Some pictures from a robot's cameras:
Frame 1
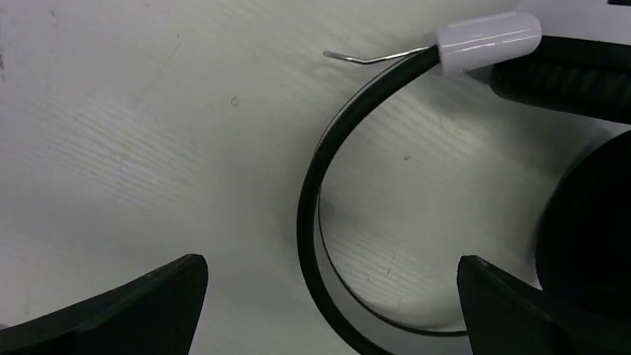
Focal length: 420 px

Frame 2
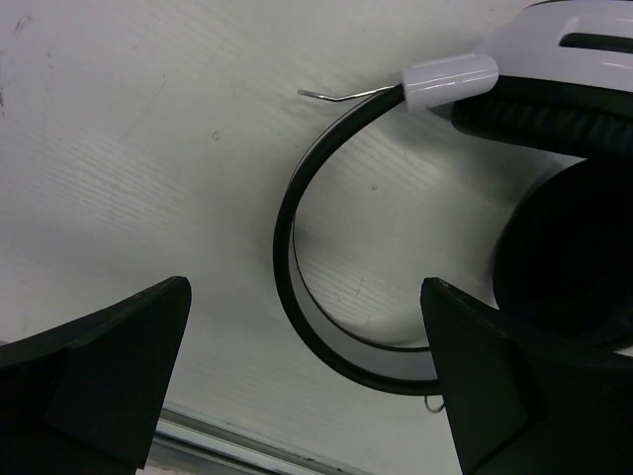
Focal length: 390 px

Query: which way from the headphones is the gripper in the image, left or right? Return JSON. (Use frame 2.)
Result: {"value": "left"}
